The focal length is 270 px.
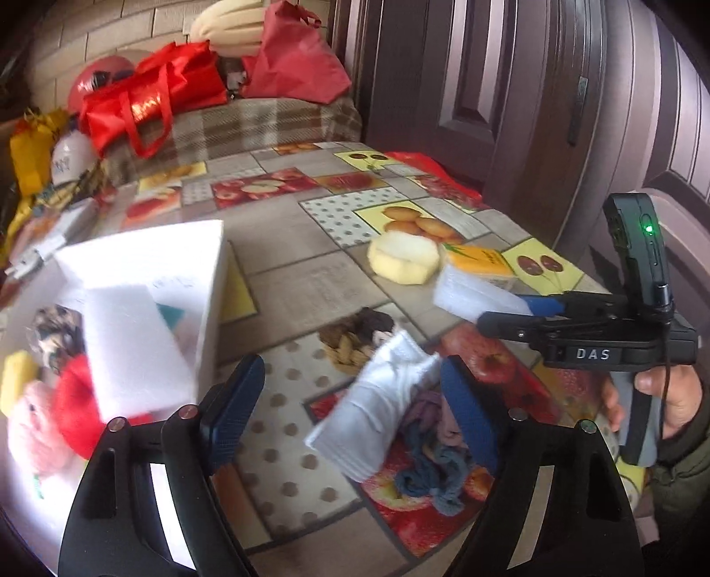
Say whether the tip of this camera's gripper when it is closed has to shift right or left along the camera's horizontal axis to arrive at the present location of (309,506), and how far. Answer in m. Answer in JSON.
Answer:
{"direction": "left", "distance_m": 0.022}

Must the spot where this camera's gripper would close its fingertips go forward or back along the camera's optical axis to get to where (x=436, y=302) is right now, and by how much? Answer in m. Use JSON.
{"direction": "forward", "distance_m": 0.068}

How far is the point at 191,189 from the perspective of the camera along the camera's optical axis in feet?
1.25

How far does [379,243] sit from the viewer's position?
0.25m

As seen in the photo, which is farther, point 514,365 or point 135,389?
point 514,365

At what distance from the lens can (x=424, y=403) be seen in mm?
147

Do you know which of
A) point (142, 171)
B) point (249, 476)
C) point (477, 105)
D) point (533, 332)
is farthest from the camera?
point (477, 105)

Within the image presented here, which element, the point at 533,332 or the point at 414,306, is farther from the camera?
the point at 414,306

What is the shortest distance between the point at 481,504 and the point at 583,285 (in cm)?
30.7

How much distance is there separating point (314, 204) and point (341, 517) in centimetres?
34.0

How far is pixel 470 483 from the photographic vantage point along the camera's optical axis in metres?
0.12

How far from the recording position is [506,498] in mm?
38

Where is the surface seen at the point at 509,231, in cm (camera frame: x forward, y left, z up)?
(34.5, -23.0, 8.5)

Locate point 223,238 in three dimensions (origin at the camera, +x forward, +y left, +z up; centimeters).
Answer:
(21.8, 11.2, 4.5)

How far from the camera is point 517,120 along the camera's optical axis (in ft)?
1.53

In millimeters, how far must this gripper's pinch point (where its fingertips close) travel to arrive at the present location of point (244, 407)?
59

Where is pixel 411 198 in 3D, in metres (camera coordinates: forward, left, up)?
(0.389, -0.090, 0.138)

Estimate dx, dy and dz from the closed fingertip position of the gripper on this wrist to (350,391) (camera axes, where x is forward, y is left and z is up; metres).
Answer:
(0.005, 0.000, -0.018)

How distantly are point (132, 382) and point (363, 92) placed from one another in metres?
0.88

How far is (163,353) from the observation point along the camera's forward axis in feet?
0.37

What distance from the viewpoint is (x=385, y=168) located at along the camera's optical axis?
1.594ft

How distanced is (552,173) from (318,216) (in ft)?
1.40

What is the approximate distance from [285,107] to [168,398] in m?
0.71

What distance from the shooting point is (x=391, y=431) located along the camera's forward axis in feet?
0.41

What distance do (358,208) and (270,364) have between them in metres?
0.25

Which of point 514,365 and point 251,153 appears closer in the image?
point 514,365

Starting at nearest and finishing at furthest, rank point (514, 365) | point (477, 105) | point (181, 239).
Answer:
point (514, 365), point (181, 239), point (477, 105)
